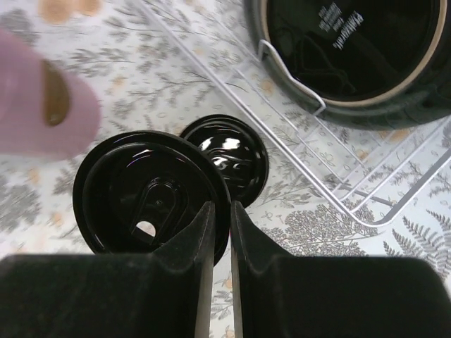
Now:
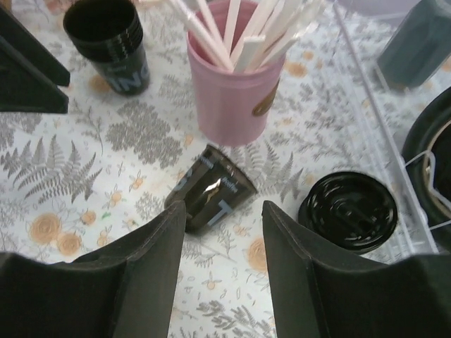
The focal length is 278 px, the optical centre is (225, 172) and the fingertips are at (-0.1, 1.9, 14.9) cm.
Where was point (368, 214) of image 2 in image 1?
[240, 158]
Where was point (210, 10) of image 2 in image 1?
out of view
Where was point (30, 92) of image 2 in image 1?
out of view
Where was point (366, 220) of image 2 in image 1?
[242, 164]
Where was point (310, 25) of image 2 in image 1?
out of view
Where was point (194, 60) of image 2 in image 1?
out of view
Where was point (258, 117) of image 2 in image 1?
[59, 124]
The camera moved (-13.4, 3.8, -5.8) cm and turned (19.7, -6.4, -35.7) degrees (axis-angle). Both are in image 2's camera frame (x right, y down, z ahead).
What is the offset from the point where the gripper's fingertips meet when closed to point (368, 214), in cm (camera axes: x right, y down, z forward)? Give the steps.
Match in image 1: (240, 158)
Lens distortion: small
Without the rotation = (240, 158) rotated by (-19.7, 6.4, 35.7) degrees = (247, 272)
Parallax in x = 247 − 368 = -121 px
Pixels from centre = 247 − 225 = 22 px
Depth = (focal length × move right − pixels from centre × move ahead) / parallax = (278 × (-13.4) − 22 × (-5.8)) / (-121) = (-3725.2 − (-127.6)) / (-121) = -3597.6 / (-121) = 29.7 cm
Right of the camera = (x − centre x) × depth / focal length = (368 − 225) × 29.7 / 278 = 15.3 cm
Down from the camera = (y − centre y) × depth / focal length = (214 − 172) × 29.7 / 278 = 4.5 cm
From the fingertips = (right, down, depth) − fingertips = (15.3, 4.5, 29.7) − (-0.1, 1.9, 14.9) = (15.4, 2.6, 14.8) cm
Would the fingertips close on that exact spot? no
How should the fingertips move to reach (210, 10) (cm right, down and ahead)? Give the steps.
Match in image 1: out of view, so can't triangulate
Depth by eye ≈ 29.5 cm
Right of the camera ≈ -1.7 cm
Down from the camera ≈ -17.3 cm
From the fingertips = (right, down, depth) − fingertips = (-1.7, -17.3, 29.5) − (-0.1, 1.9, 14.9) = (-1.6, -19.2, 14.6) cm
Would the fingertips close on that exact spot? no
